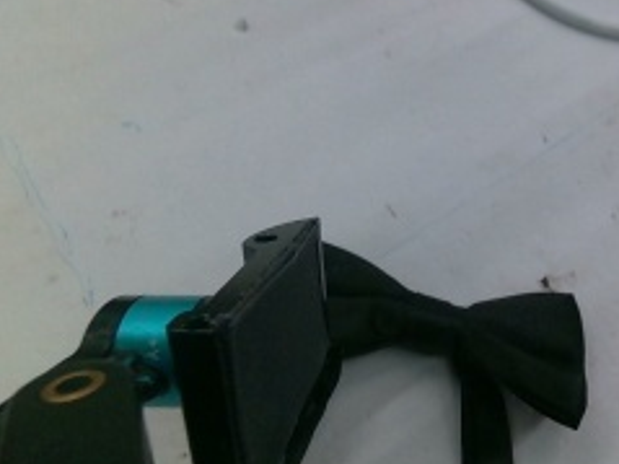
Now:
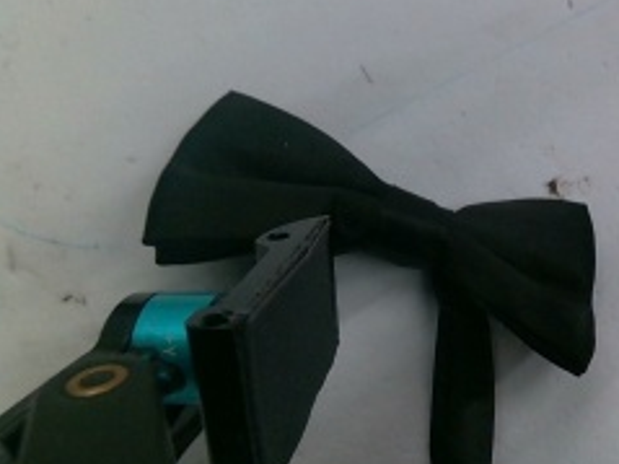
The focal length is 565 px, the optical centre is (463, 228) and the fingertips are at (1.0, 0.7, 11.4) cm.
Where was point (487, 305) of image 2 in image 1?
[501, 379]
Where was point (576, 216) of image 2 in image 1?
[565, 303]
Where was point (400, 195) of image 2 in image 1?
[422, 299]
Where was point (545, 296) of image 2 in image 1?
[544, 367]
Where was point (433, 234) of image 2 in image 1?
[450, 326]
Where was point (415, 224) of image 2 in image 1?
[436, 320]
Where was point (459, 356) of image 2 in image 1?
[481, 425]
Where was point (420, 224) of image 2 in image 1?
[440, 319]
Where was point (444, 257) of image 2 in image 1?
[460, 344]
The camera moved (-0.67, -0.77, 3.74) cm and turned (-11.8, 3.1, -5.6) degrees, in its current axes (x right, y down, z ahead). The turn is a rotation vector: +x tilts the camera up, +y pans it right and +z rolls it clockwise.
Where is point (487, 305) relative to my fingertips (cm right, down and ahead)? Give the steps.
Same point in image 1: (501, 379)
Lens distortion: small
Without the rotation = (501, 379) rotated by (11.8, -3.1, 5.6) degrees = (461, 261)
Disparity in y = 261 - 305 = -44 px
Pixels from centre = 261 - 228 = 33 px
Depth = (focal length * move down - pixels from centre * move ahead) / disparity = (565 * (-0.77) - 33 * 3.74) / (-44) = (-435.05 - 123.42) / (-44) = -558.47 / (-44) = 12.7 cm
Right of the camera = (x - centre x) * depth / focal length = (487 - 463) * 12.7 / 565 = 0.5 cm
Down from the camera = (y - centre y) * depth / focal length = (305 - 228) * 12.7 / 565 = 1.7 cm
Offset = (right, down, depth) - fingertips = (0.5, 1.7, 12.7) - (1.0, 0.7, 11.4) = (-0.5, 1.0, 1.3) cm
Would closing now pinch that exact spot? maybe
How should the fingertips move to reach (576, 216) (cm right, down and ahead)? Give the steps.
Same point in image 1: (565, 303)
Lens distortion: small
Without the rotation = (565, 303) rotated by (11.8, -3.1, 5.6) degrees = (531, 194)
Disparity in x = 531 - 576 = -45 px
Pixels from centre = 531 - 463 = 68 px
Depth = (focal length * move right - pixels from centre * move ahead) / disparity = (565 * (-0.67) - 68 * 3.74) / (-45) = (-378.55 - 254.32) / (-45) = -632.87 / (-45) = 14.1 cm
Right of the camera = (x - centre x) * depth / focal length = (576 - 463) * 14.1 / 565 = 2.8 cm
Down from the camera = (y - centre y) * depth / focal length = (216 - 228) * 14.1 / 565 = -0.3 cm
Offset = (right, down, depth) - fingertips = (2.8, -0.3, 14.1) - (1.0, 0.7, 11.4) = (1.8, -1.0, 2.7) cm
Would closing now pinch that exact spot? no
